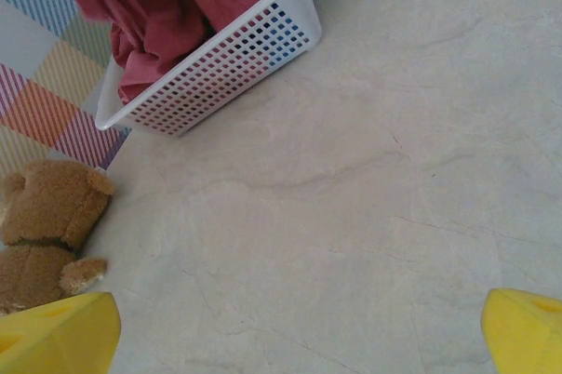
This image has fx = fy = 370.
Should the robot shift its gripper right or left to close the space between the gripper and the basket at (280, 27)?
left

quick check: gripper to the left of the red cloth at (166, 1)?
Nope

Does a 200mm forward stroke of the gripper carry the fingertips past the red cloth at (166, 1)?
Nope

